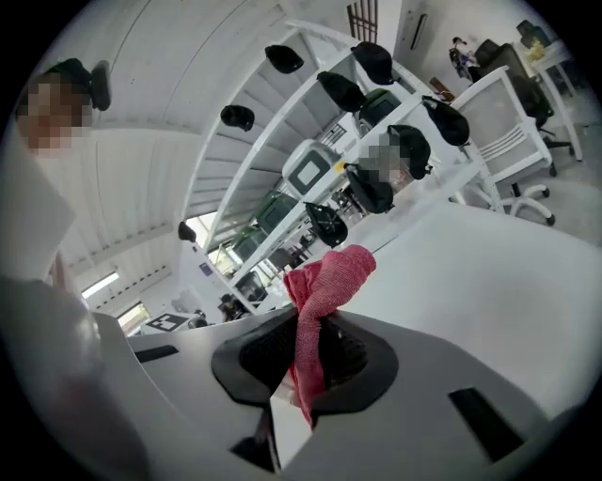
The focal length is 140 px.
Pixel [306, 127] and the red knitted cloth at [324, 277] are 110.7cm apart.
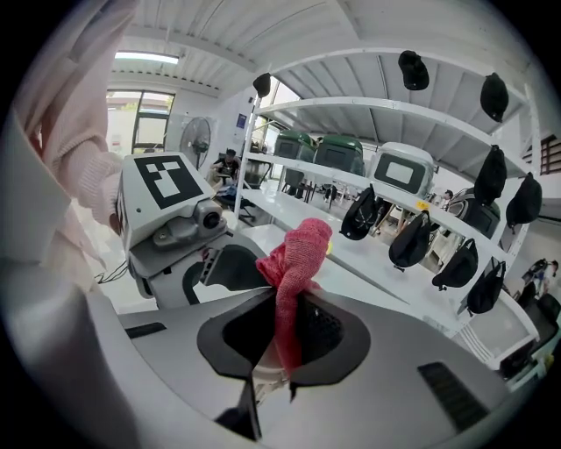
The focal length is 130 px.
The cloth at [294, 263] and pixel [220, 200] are 174.9cm apart.
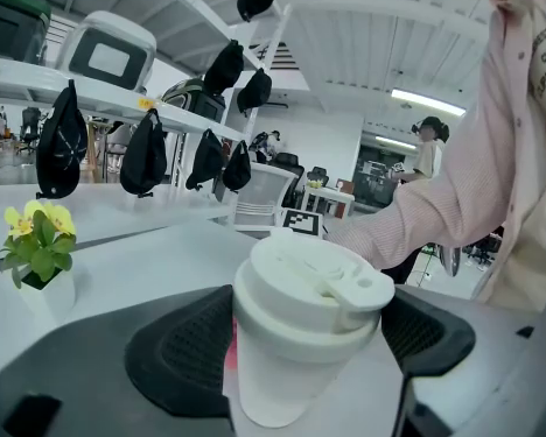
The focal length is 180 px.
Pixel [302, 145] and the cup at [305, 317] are 478.9cm apart.
